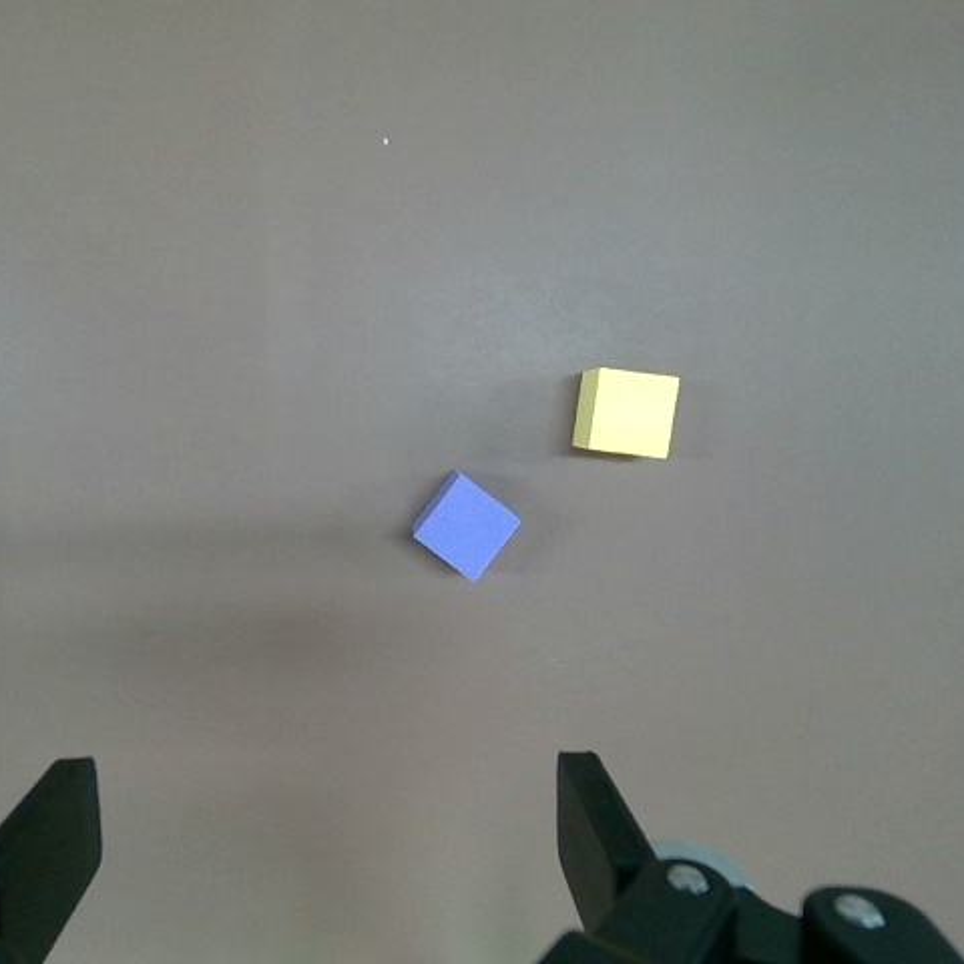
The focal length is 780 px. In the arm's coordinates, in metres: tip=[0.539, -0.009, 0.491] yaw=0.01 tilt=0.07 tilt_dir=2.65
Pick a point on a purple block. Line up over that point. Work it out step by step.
Purple block: at (466, 523)
Going straight down, the gripper lands at: (396, 506)
Error right in the image ≈ 0.055 m
Error up in the image ≈ -0.007 m
Image right, in the arm's axes = (cos(yaw), sin(yaw)) = (cos(0.01), sin(0.01)) = (1.000, 0.010)
Image up, in the arm's axes = (-sin(yaw), cos(yaw)) = (-0.010, 1.000)
Move = error right × image right + error up × image up = 0.055 × (1.000, 0.010) + (-0.007) × (-0.010, 1.000) = (0.055, -0.006) m
Goal = tip + move = (0.539, -0.009) + (0.055, -0.006) = (0.594, -0.015) m
Distance to move = √(0.055² + (-0.006)²) = 0.055 m
Lined up before the move (within 0.02 m)? 0.055 ≥ 0.02, so no
